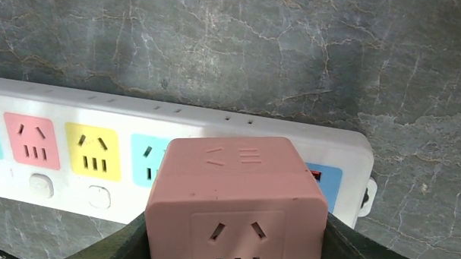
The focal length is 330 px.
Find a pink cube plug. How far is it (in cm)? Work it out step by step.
Position in the image: (236, 186)
Opposite edges: (148, 237), (324, 230)
Apparent size = sqrt((324 - 148)^2 + (237 - 230)^2) = 176 px
True size ≈ 5.7 cm
Depth = focal length * true size / apparent size = 330 * 5.7 / 176 = 10.7 cm
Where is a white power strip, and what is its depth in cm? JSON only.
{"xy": [148, 119], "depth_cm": 17.9}
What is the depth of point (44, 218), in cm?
27.1
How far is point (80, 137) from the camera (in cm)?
19.2
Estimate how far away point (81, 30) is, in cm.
19.6
